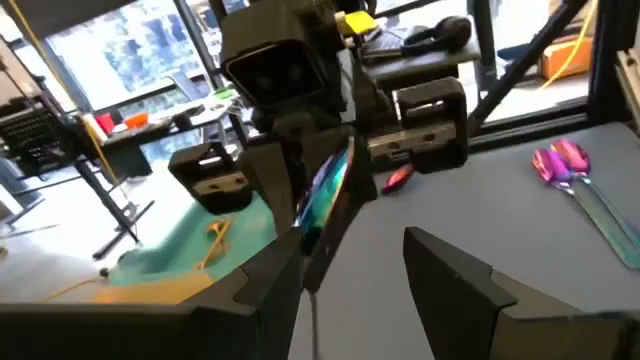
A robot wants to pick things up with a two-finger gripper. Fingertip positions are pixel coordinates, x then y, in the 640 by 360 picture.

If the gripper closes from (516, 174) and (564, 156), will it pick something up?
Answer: No

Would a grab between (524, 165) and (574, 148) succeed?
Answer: Yes

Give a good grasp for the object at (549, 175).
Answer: [[523, 164], [601, 167]]

